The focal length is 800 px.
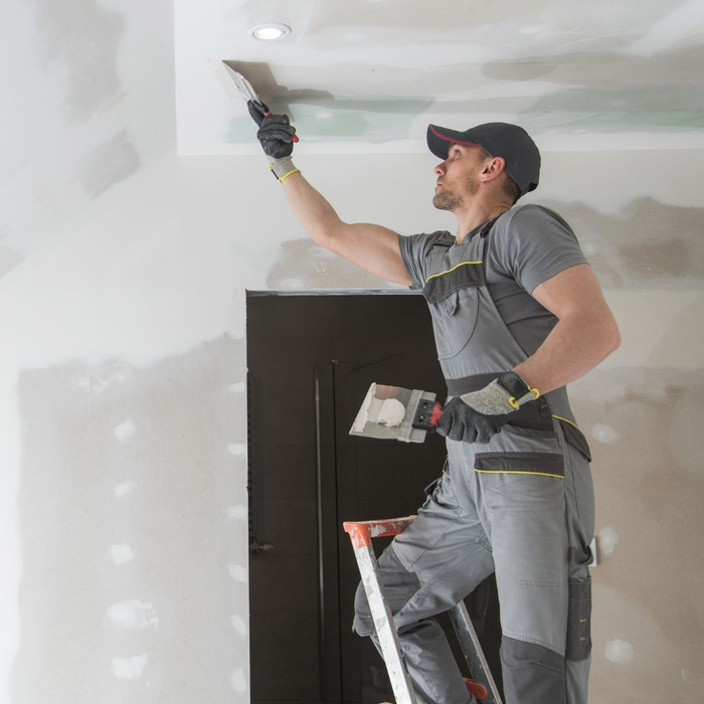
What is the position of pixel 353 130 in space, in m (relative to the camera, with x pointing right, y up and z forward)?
(0.01, 0.86, 3.08)

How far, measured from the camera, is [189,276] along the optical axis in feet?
10.4

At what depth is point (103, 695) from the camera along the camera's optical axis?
2912 millimetres

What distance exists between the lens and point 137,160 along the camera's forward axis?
3.10 meters

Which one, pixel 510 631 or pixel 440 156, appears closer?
pixel 510 631

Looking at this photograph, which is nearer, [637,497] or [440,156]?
[440,156]

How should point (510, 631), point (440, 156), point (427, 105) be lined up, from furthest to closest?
point (427, 105)
point (440, 156)
point (510, 631)

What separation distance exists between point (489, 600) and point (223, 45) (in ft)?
7.48

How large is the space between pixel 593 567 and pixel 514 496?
155 centimetres

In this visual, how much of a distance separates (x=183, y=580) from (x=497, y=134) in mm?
1961

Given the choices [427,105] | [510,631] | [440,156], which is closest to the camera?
[510,631]

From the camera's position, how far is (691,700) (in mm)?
3031

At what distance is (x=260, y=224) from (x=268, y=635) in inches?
63.0

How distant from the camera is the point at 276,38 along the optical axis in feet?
7.70

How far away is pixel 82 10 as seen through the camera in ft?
6.66

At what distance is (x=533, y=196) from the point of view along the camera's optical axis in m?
3.32

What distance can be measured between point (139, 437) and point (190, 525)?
386 mm

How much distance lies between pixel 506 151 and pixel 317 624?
1.95m

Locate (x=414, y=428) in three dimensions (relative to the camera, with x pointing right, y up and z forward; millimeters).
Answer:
(140, -171, 1771)

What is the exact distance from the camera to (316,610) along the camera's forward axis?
121 inches

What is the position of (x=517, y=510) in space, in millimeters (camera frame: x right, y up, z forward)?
(359, -343, 1724)

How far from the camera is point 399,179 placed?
10.8ft

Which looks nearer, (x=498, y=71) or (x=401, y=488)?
(x=498, y=71)
